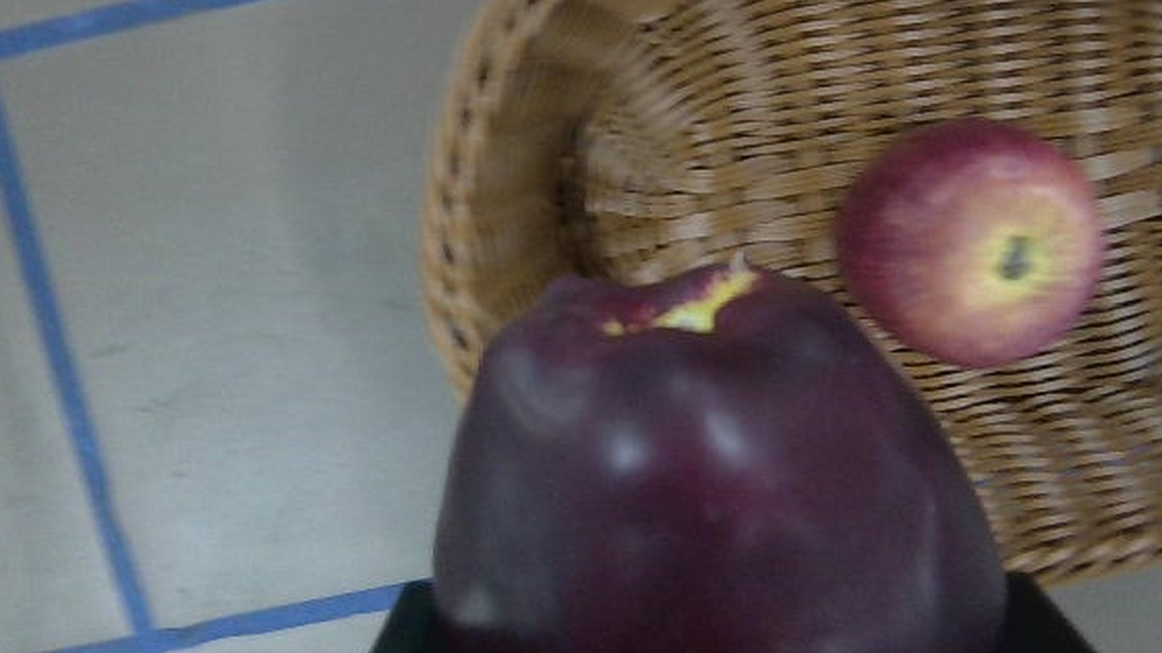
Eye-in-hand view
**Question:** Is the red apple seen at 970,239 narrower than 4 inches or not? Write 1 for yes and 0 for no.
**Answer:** 1

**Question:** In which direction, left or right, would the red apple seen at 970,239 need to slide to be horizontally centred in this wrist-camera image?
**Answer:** left

